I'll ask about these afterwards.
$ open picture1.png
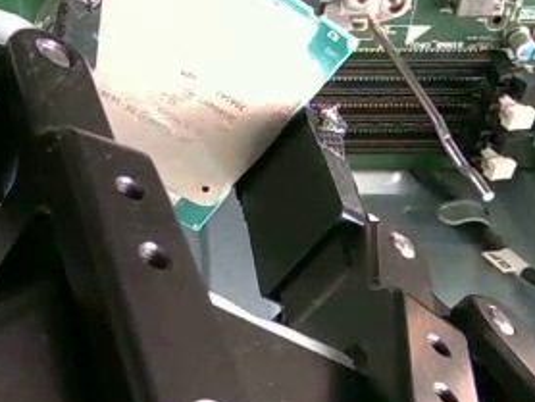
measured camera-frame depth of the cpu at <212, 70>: 5.8 in
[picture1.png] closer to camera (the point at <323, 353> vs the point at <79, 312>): the point at <79, 312>
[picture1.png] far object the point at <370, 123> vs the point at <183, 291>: the point at <370, 123>
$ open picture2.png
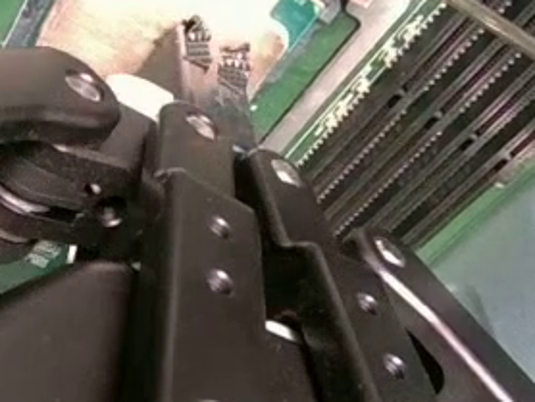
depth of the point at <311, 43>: 6.1 in
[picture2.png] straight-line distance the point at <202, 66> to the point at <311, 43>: 0.9 in
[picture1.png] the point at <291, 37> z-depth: 5.9 in
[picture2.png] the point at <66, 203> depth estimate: 4.5 in
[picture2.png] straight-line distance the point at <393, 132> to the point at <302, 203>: 1.8 in
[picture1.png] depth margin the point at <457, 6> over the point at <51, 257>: 5.6 in
